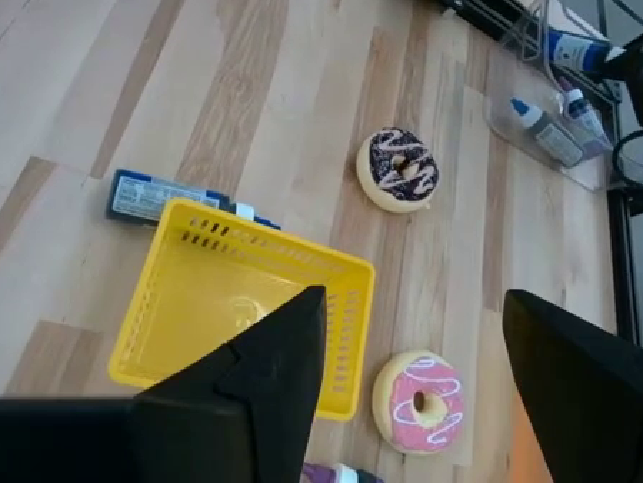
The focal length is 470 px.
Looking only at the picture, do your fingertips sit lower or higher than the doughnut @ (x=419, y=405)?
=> In the picture, the fingertips appear higher than the doughnut @ (x=419, y=405).
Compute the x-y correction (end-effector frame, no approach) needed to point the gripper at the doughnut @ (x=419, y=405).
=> Right by 1 inch and down by 9 inches.
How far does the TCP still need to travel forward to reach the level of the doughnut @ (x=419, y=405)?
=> 8 inches.
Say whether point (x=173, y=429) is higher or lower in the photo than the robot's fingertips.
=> In the photo, point (x=173, y=429) appears lower than the robot's fingertips.
